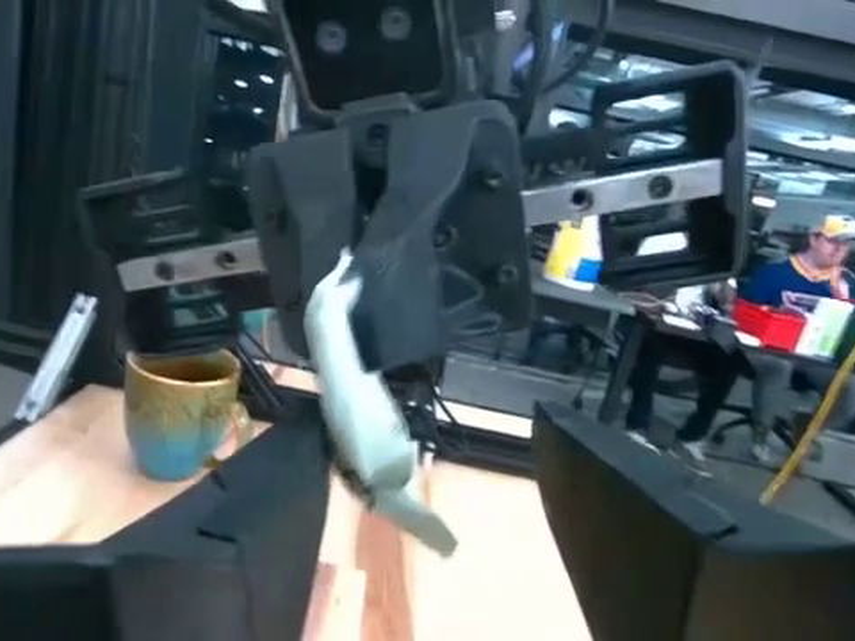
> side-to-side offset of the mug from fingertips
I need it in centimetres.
18.1 to the left
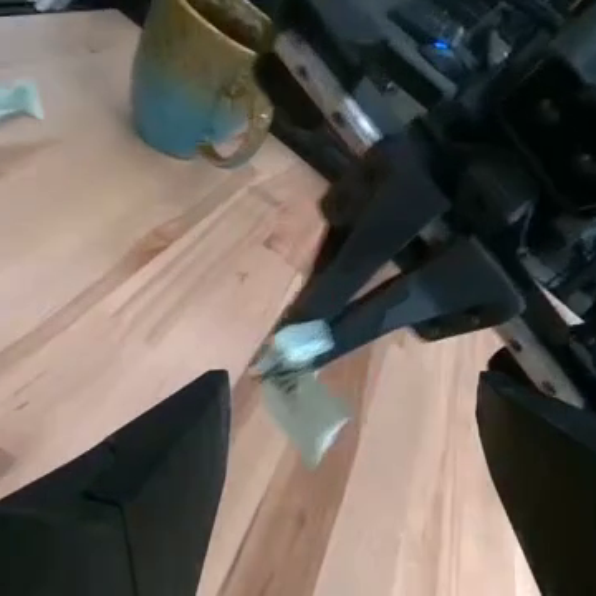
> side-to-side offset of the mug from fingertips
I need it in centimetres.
9.0 to the left
